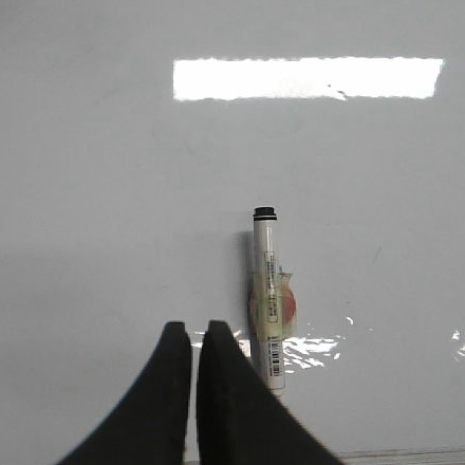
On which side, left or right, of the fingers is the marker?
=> right
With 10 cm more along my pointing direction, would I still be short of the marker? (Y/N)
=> Y
